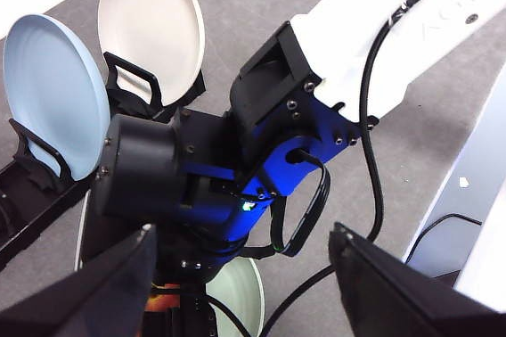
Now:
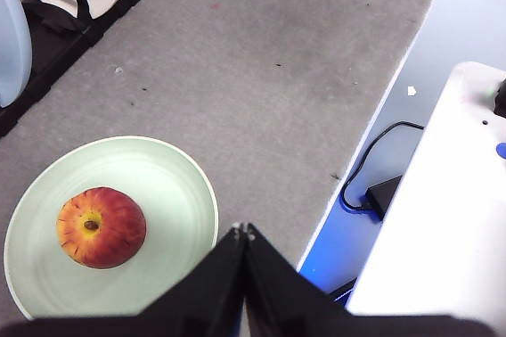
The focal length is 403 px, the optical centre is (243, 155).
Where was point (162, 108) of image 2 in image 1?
hidden
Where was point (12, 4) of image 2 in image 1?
[100, 95]
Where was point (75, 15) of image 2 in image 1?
[148, 102]
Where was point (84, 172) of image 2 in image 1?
hidden
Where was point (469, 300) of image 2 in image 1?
out of view
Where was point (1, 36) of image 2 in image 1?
[85, 119]
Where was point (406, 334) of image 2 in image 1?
on the gripper
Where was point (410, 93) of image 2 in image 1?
[462, 184]
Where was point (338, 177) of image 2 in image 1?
hidden
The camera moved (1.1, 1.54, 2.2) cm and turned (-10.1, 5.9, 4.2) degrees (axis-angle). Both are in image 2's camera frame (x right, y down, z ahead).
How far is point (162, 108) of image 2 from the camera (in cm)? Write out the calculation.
In image 1: hidden, so can't triangulate
Depth by eye ≈ 47.4 cm
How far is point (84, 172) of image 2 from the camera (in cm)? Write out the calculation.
In image 1: hidden, so can't triangulate
Depth by eye ≈ 42.4 cm
